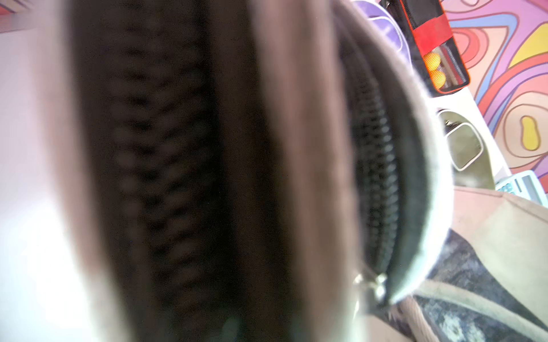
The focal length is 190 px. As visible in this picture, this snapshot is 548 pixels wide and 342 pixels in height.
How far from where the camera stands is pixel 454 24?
55.8cm

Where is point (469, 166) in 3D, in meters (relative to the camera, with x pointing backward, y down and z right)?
(-0.411, -0.003, 0.419)

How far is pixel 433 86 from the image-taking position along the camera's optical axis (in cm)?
42.6

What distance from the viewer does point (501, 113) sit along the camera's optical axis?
0.546 m

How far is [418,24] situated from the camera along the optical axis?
439mm

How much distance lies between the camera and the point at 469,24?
1.756 feet

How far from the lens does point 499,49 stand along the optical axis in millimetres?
505

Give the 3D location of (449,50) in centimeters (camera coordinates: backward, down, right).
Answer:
(-46.7, -27.0, 42.6)

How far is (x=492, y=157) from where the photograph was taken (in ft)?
1.650

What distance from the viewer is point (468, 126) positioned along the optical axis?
0.444m

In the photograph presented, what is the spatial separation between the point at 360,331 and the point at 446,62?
2.082 feet
